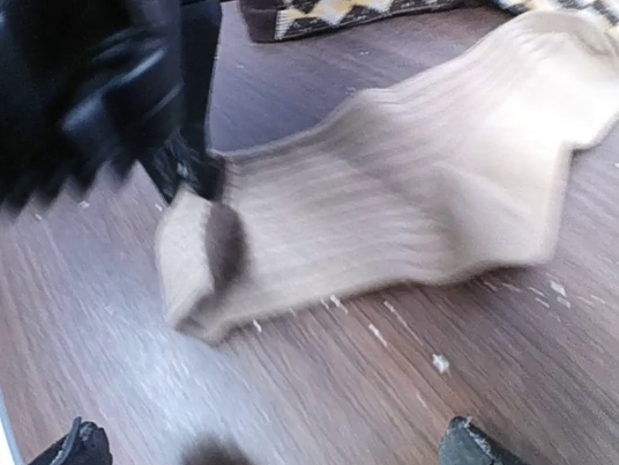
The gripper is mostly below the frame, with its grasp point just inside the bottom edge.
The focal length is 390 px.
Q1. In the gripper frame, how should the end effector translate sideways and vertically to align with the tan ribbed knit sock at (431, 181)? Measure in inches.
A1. 2.3 inches to the right / 2.1 inches up.

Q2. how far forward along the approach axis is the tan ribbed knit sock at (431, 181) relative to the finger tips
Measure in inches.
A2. 2.6 inches.

